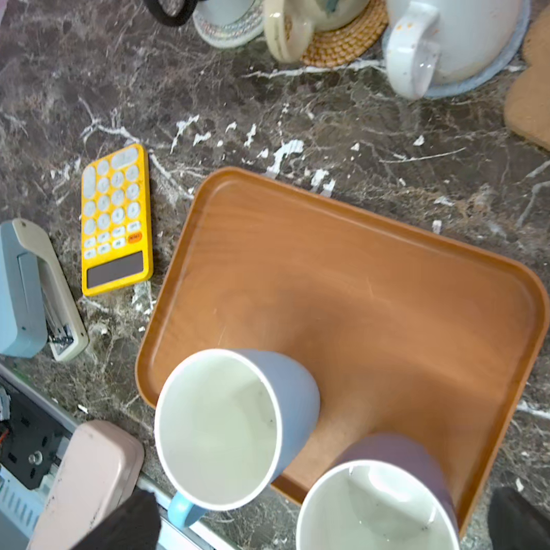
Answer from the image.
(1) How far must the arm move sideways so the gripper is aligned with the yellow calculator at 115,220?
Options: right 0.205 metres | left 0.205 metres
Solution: left 0.205 metres
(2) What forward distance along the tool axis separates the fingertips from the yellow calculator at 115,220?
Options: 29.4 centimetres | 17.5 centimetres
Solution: 29.4 centimetres
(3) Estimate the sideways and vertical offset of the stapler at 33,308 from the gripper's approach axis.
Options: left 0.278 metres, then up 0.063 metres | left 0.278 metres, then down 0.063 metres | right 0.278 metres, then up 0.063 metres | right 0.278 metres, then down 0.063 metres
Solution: left 0.278 metres, then down 0.063 metres
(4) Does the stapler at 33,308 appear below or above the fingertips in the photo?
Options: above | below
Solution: above
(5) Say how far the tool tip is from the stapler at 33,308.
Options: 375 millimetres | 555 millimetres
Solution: 375 millimetres
